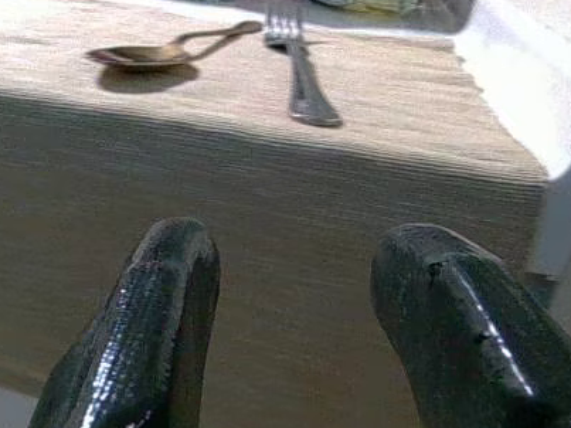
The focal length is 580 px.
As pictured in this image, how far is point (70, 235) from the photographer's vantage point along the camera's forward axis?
24.8 centimetres

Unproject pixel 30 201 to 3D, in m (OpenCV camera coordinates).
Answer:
(-0.110, -0.005, 0.243)

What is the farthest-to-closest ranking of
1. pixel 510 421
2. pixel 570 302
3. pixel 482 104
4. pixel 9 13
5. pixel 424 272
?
1. pixel 9 13
2. pixel 482 104
3. pixel 570 302
4. pixel 424 272
5. pixel 510 421

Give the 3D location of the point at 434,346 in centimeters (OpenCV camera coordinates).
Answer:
(2.0, 1.8, 8.1)

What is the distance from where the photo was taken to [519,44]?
0.296m

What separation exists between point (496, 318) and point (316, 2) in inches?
19.84

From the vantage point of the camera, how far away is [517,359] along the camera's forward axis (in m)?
0.064

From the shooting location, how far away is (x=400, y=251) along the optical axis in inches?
3.67

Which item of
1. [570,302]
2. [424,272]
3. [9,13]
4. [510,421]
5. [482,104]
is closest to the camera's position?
[510,421]

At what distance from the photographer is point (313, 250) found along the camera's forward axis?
22.9 cm

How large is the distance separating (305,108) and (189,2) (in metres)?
0.282

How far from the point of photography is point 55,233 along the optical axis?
0.249 meters

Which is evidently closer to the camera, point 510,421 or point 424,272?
point 510,421

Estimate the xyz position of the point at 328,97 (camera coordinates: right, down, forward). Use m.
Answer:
(0.019, -0.052, 0.260)

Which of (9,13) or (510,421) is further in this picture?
(9,13)

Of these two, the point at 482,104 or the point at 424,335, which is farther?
the point at 482,104

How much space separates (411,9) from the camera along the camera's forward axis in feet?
1.699

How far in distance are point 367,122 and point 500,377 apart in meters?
0.179

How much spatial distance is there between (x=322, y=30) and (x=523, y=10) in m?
0.128

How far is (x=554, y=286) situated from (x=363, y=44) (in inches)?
8.37

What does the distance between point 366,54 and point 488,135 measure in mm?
133

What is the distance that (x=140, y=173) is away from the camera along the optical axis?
0.227 meters

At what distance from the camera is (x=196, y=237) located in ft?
0.295
